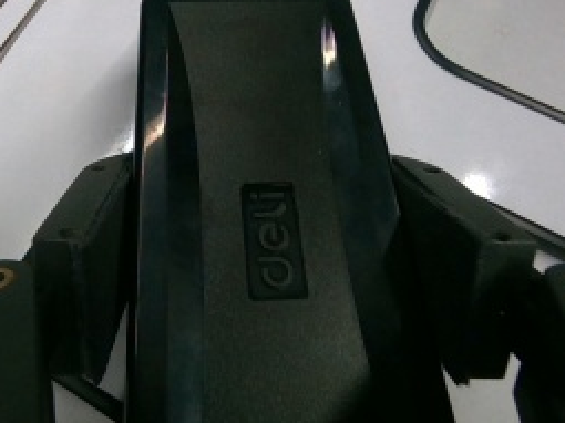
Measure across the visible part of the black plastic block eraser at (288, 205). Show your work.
Physical size ≈ 4.2 cm
Opposite edges: (138, 205), (397, 205)
Size in pixels = 397 − 138 = 259 px
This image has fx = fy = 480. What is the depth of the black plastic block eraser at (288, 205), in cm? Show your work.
Depth = focal length × physical size / size in pixels = 480 × 4.2 / 259 = 7.8 cm
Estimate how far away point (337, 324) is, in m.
0.07
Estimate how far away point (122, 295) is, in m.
0.08
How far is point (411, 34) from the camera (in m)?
0.15
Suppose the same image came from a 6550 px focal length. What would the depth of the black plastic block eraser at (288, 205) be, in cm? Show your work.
Depth = focal length × physical size / size in pixels = 6550 × 4.2 / 259 = 106.2 cm
